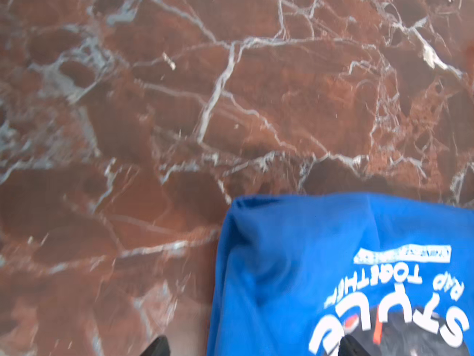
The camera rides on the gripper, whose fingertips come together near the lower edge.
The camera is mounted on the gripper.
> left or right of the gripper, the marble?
Left.
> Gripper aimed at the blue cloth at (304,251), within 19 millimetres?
No.
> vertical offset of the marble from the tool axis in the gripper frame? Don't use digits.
Sixty-eight millimetres up.
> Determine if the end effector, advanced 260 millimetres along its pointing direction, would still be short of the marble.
No.
